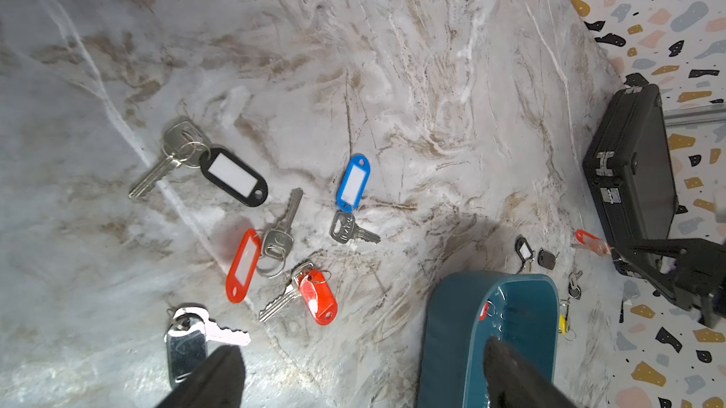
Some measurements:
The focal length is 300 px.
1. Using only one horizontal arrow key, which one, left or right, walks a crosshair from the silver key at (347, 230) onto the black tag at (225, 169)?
Left
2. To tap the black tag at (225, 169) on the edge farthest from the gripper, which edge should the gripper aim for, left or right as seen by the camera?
Left
